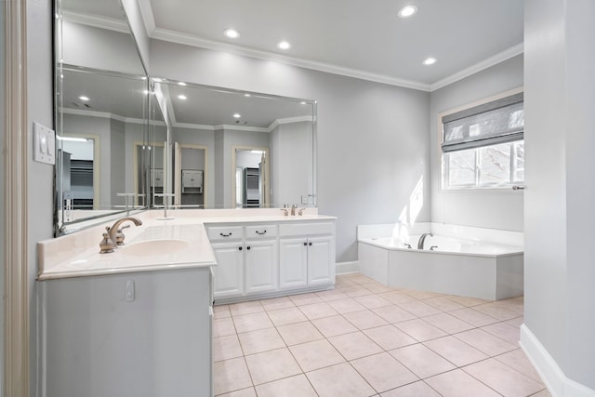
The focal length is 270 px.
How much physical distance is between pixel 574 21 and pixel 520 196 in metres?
2.24

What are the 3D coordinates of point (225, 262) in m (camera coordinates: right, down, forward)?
(-0.70, 0.62, 2.66)

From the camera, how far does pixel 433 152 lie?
423cm

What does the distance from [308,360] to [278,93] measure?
9.31 feet

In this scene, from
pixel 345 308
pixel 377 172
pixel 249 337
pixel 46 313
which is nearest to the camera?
pixel 46 313

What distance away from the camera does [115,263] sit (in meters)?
1.11

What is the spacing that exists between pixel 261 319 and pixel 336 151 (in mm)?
2267

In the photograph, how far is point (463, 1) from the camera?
2393 millimetres

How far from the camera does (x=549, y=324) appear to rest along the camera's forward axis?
1.56m

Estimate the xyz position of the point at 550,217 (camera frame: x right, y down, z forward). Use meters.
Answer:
(1.47, 0.11, 1.58)

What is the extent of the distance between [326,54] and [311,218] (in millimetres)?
1980

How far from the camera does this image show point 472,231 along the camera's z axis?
367 cm

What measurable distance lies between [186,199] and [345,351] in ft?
6.99

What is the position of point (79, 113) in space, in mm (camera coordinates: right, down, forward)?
(-988, -383, 1238)

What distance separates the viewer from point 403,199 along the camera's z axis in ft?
13.5

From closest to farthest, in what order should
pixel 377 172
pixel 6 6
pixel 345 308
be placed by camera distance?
pixel 6 6 → pixel 345 308 → pixel 377 172

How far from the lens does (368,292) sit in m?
3.03

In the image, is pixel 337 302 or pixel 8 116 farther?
pixel 337 302

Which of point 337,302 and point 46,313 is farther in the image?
point 337,302

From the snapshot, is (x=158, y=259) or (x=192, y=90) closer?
(x=158, y=259)

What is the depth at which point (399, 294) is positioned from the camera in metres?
2.97

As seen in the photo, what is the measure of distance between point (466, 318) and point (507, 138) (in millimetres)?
2223

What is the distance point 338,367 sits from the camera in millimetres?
1705
